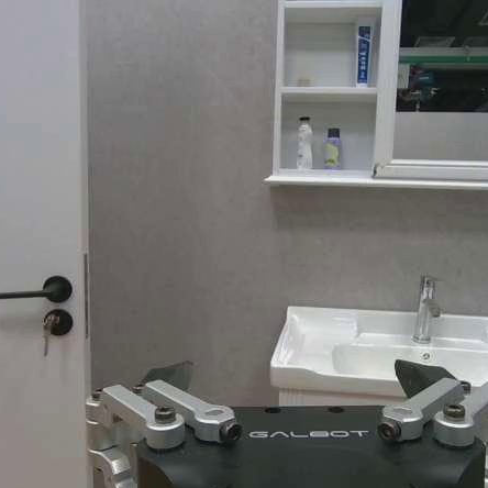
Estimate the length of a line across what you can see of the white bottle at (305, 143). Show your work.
True span ≈ 14.2 cm
Opposite edges: (305, 117), (305, 168)
Apparent span = 168 - 117 = 51 px
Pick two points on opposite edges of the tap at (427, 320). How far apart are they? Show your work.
True span ≈ 18.0 cm
Opposite edges: (424, 343), (433, 278)
Apparent span = sqrt((433 - 424)^2 + (343 - 278)^2) = 66 px
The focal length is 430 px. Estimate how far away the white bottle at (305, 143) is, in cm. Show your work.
Distance = focal length * true span / apparent span = 430 * 14.2 / 51 = 119.7 cm
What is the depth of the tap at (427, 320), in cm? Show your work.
Distance = focal length * true span / apparent span = 430 * 18.0 / 66 = 117.3 cm
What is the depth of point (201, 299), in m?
1.336
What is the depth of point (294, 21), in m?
1.154
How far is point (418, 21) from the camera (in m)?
1.078
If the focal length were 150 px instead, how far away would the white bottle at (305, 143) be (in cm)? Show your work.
Distance = focal length * true span / apparent span = 150 * 14.2 / 51 = 41.8 cm
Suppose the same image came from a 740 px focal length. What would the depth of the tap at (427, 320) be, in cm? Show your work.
Distance = focal length * true span / apparent span = 740 * 18.0 / 66 = 201.8 cm
